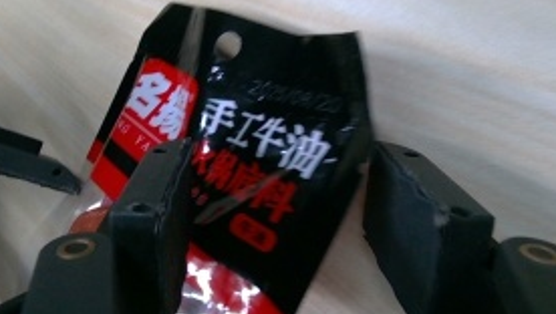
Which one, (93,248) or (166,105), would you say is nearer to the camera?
(93,248)

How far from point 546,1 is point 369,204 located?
6.7 centimetres

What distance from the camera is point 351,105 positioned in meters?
0.097

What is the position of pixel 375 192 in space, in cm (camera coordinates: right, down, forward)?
(2.0, 0.7, 9.3)

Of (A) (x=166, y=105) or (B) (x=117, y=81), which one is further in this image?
(B) (x=117, y=81)

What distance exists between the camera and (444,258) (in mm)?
71

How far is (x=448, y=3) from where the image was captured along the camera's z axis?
0.390ft

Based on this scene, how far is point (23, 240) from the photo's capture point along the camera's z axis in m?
0.172

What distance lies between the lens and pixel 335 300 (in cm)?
11.6

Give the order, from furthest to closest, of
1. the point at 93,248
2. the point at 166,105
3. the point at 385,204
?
the point at 166,105 > the point at 385,204 > the point at 93,248

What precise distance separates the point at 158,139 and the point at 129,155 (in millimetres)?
12

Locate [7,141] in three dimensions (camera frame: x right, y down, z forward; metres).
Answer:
(-0.091, -0.005, 0.138)

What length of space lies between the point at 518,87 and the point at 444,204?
53 millimetres

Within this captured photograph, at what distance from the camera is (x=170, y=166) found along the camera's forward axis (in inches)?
3.35

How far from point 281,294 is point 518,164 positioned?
0.208 feet

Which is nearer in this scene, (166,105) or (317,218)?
(317,218)

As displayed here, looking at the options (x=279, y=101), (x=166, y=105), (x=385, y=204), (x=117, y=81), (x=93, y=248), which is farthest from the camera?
(x=117, y=81)

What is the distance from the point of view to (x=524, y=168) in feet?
0.344

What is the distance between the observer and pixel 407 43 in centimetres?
12.1

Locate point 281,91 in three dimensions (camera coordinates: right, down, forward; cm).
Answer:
(0.0, -1.6, 10.4)

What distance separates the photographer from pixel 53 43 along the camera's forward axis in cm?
18.9

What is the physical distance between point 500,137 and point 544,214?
19 millimetres

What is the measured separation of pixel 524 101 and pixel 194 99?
84mm
